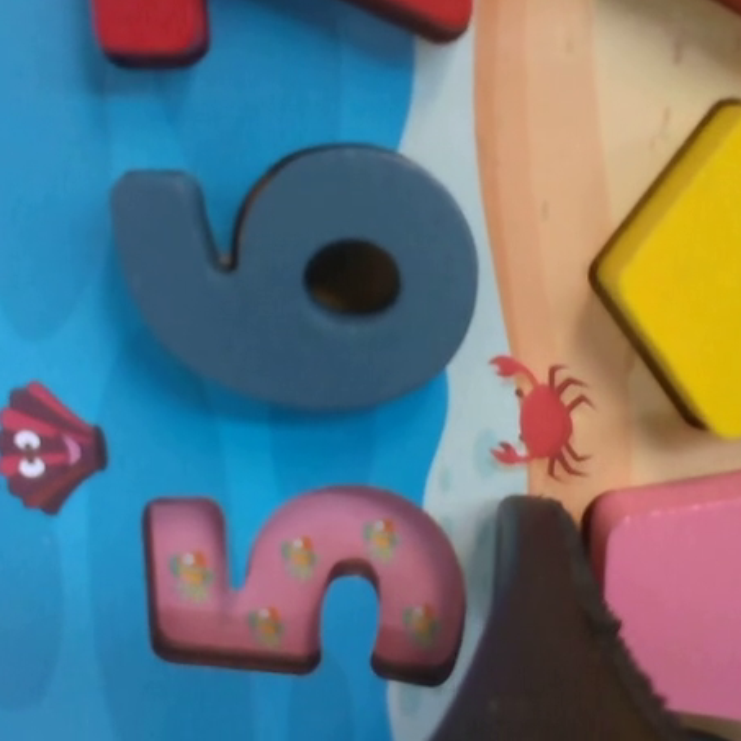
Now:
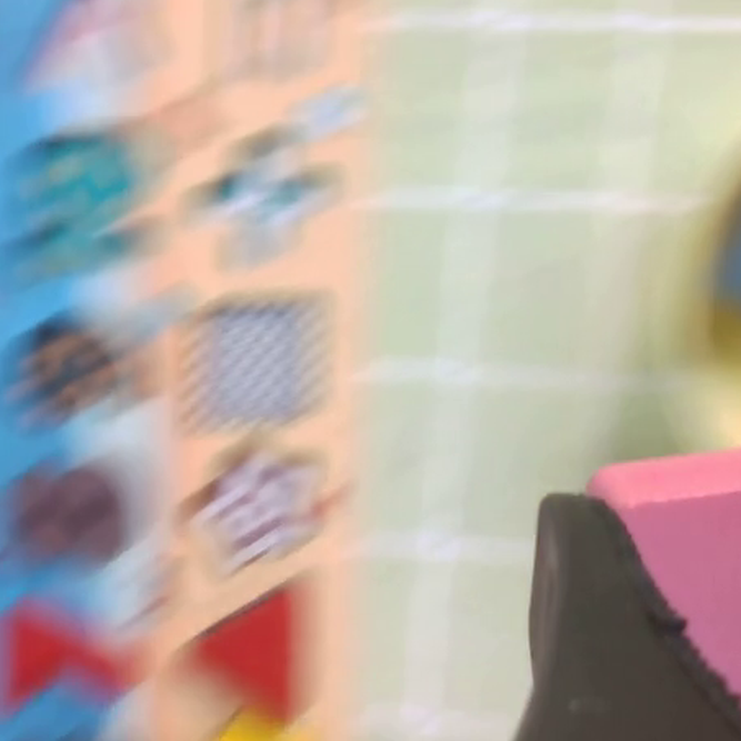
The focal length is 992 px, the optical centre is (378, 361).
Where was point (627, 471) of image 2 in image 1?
moved
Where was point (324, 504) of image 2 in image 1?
out of view
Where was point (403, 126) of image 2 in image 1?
out of view
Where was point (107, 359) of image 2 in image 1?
out of view
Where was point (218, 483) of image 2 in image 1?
out of view
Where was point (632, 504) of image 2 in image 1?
moved
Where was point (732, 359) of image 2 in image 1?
out of view
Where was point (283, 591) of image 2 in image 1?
out of view
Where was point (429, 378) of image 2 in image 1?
out of view
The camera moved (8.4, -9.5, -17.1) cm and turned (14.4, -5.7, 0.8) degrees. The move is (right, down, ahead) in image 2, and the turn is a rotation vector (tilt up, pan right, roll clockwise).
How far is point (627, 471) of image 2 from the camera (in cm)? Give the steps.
Same point in image 1: it moved, so can't triangulate
Depth ≈ 12.1 cm
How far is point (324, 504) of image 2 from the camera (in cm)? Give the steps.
Same point in image 1: out of view, so can't triangulate
Depth ≈ 27.7 cm
